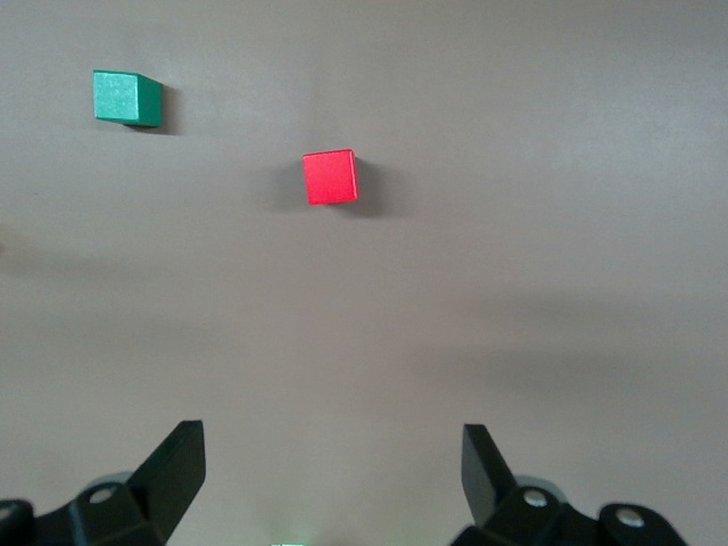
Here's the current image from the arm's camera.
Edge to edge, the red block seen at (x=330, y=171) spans 5cm.
